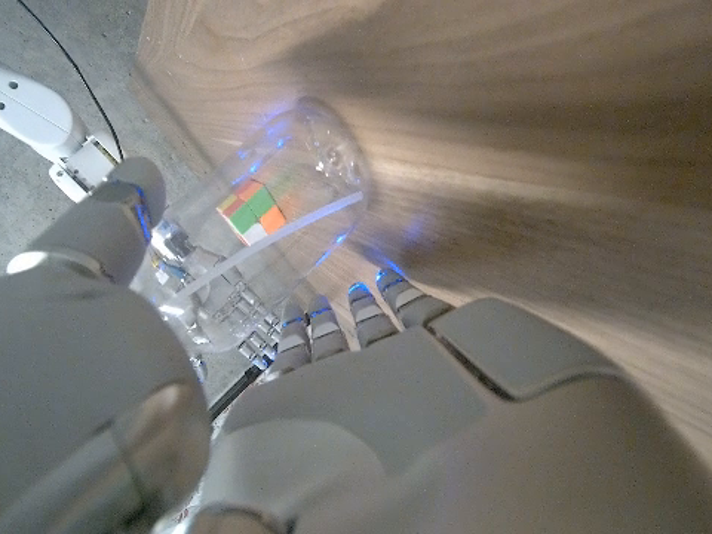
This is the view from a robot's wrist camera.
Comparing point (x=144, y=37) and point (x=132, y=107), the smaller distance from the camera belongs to point (x=144, y=37).
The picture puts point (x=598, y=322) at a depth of 11.9 cm.
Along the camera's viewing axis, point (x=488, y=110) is 9.5 cm out.
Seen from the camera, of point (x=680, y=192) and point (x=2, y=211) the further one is point (x=2, y=211).
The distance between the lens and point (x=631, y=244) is 9.2 cm.
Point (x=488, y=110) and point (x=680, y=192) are 4.4 cm apart.
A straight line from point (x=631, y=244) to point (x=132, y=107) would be 95.9 cm long.
